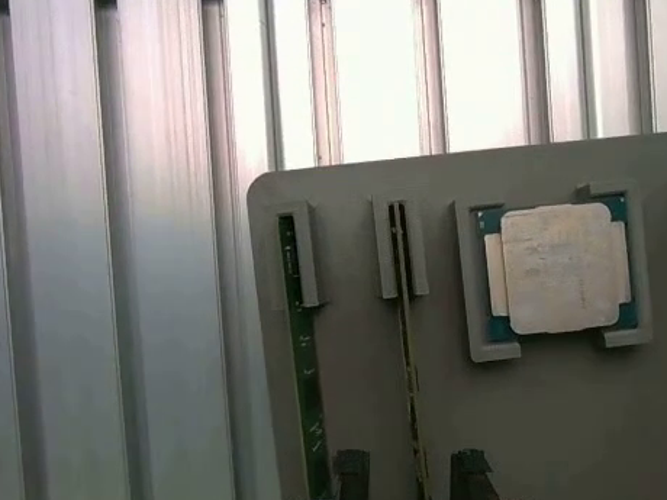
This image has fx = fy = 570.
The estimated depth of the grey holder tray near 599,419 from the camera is 0.20 m.
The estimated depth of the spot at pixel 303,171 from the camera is 0.21 m.
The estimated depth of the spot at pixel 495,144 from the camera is 0.21 m.
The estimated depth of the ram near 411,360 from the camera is 0.19 m.
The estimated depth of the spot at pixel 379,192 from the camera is 0.21 m.
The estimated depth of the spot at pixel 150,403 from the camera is 0.22 m.
